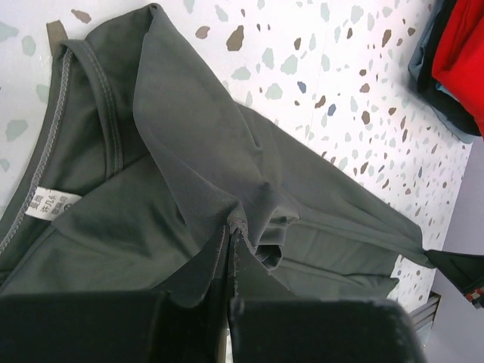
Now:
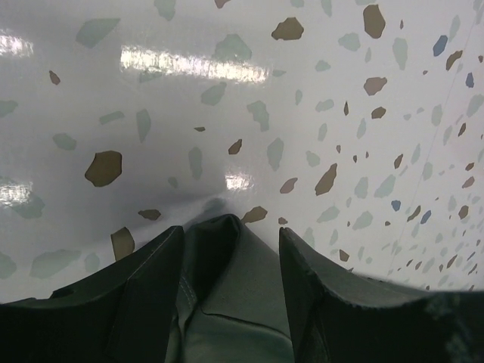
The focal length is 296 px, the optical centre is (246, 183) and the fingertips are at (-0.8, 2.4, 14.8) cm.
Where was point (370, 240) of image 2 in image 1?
[284, 115]
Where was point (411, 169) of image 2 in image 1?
[310, 56]
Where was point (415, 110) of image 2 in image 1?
[305, 1]
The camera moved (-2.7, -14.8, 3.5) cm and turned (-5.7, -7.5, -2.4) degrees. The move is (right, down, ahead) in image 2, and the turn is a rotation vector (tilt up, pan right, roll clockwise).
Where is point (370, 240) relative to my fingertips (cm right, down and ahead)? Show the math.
Same point in image 1: (284, 115)
Lens distortion: small
Corrected for the turn = (284, 115) rotated by (5.7, 7.5, 2.4) degrees = (330, 83)
Parallax in y = 83 - 240 = -157 px
Pixels from centre = 83 - 183 = -100 px
Depth = (focal length * move down - pixels from centre * move ahead) / parallax = (296 * (-14.8) - (-100) * 3.5) / (-157) = (-4380.8 - (-350)) / (-157) = -4030.8 / (-157) = 25.7 cm
Right of the camera = (x - centre x) * depth / focal length = (370 - 246) * 25.7 / 296 = 10.8 cm
Down from the camera = (y - centre y) * depth / focal length = (240 - 183) * 25.7 / 296 = 4.9 cm
From the fingertips = (right, down, depth) - fingertips = (10.8, 4.9, 25.7) - (-0.8, 2.4, 14.8) = (11.6, 2.5, 10.9) cm
If I closed now, would that point be between the fingertips? no
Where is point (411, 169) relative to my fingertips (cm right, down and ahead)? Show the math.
Same point in image 1: (310, 56)
Lens distortion: small
Corrected for the turn = (310, 56) rotated by (5.7, 7.5, 2.4) degrees = (363, 17)
Parallax in y = 17 - 169 = -152 px
Pixels from centre = 17 - 183 = -166 px
Depth = (focal length * move down - pixels from centre * move ahead) / parallax = (296 * (-14.8) - (-166) * 3.5) / (-152) = (-4380.8 - (-581)) / (-152) = -3799.8 / (-152) = 25.0 cm
Right of the camera ≈ 14.1 cm
Down from the camera ≈ -1.2 cm
From the fingertips = (right, down, depth) - fingertips = (14.1, -1.2, 25.0) - (-0.8, 2.4, 14.8) = (14.9, -3.6, 10.2) cm
If I closed now, would that point be between the fingertips? no
